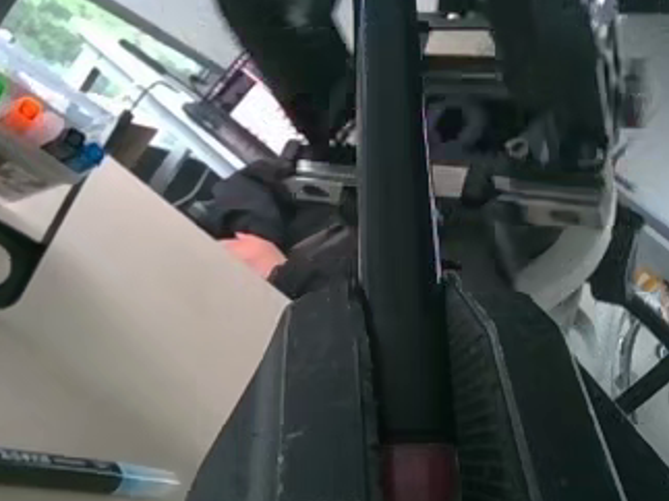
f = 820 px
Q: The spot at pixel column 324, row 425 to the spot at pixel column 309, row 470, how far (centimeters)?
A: around 0.5 cm
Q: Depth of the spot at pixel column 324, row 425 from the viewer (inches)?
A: around 2.6 in
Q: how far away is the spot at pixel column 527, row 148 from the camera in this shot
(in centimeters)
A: around 15.2 cm
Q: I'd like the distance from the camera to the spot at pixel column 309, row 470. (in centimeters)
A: around 6.1 cm
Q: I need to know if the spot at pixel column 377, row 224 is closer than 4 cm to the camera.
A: no
